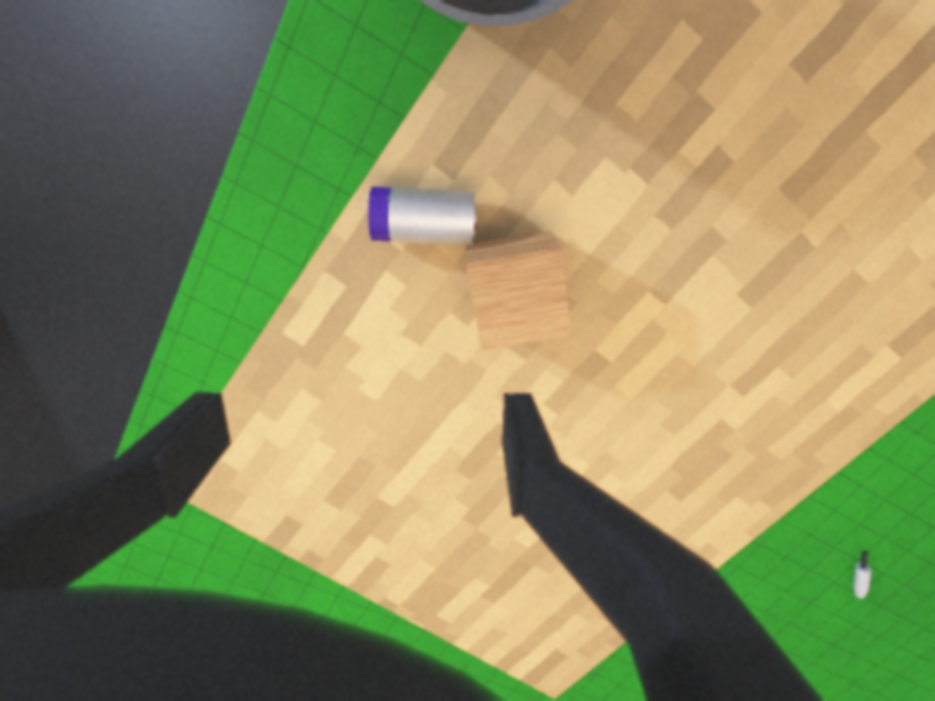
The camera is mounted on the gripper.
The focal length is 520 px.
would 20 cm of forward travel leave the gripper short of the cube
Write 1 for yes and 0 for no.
0
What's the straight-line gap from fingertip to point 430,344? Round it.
approx. 18 cm
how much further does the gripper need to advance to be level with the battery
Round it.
approx. 14 cm
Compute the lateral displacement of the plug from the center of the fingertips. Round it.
right 30 cm
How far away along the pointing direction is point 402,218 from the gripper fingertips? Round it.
approx. 14 cm
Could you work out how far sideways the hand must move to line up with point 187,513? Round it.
left 16 cm
